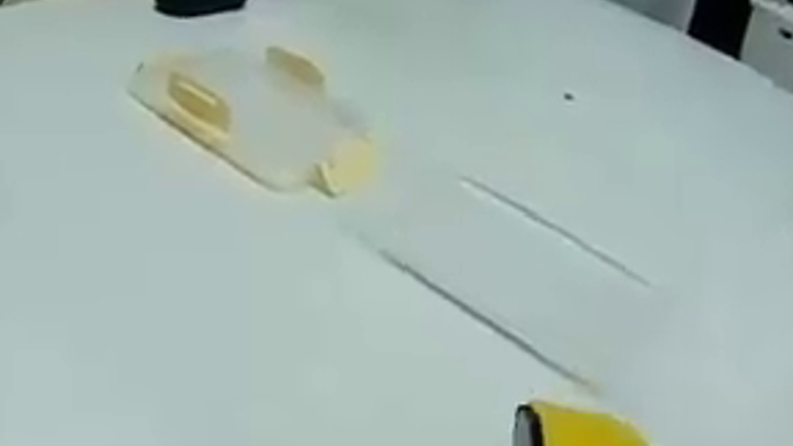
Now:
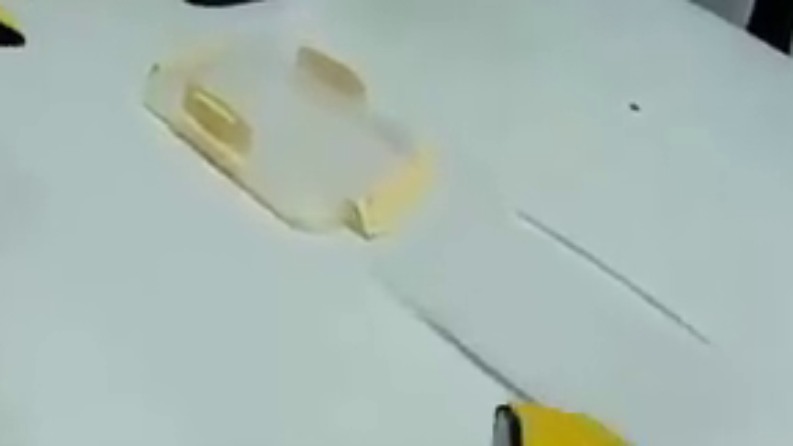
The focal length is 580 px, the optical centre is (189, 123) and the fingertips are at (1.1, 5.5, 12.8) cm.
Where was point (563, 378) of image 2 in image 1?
[519, 311]
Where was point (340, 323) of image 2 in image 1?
[314, 261]
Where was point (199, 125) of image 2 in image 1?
[182, 108]
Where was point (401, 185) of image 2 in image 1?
[356, 154]
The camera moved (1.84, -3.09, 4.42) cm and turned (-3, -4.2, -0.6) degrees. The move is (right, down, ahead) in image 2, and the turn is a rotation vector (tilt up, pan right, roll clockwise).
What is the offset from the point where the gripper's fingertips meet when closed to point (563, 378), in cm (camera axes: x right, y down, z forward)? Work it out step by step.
Same point in image 1: (519, 311)
Lens distortion: too large to triangulate
Depth ~ 20.3 cm
Right of the camera ~ 16.8 cm
Down from the camera ~ 11.5 cm
Offset = (right, down, depth) - fingertips = (16.8, 11.5, 20.3) - (1.1, 5.5, 12.8) = (15.7, 6.0, 7.5) cm
Between the fingers? no
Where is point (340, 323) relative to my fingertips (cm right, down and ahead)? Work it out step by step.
Same point in image 1: (314, 261)
Lens distortion: too large to triangulate
Depth ~ 24.0 cm
Right of the camera ~ 6.7 cm
Down from the camera ~ 8.8 cm
Offset = (right, down, depth) - fingertips = (6.7, 8.8, 24.0) - (1.1, 5.5, 12.8) = (5.6, 3.3, 11.2) cm
Between the fingers? no
